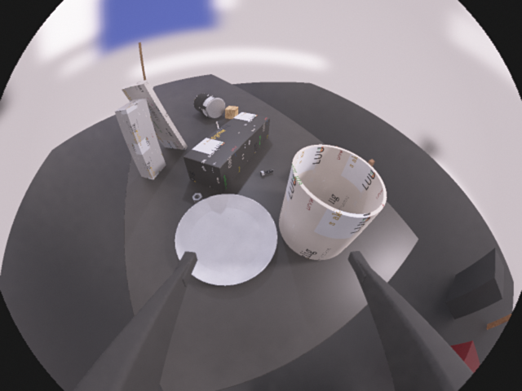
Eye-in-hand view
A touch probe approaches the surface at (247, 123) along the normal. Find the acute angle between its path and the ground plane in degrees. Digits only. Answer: 90
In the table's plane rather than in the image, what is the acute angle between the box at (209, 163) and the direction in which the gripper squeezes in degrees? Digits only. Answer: 68
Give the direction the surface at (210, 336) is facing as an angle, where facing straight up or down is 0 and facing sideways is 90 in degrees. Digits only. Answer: 0
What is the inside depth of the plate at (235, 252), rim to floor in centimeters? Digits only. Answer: 1
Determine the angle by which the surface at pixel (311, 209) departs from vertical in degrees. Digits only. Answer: 0
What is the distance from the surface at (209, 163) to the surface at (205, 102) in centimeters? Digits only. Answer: 34
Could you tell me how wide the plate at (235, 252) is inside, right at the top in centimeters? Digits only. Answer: 15
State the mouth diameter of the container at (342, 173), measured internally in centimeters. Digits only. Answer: 12
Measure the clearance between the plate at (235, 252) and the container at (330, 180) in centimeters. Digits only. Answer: 1
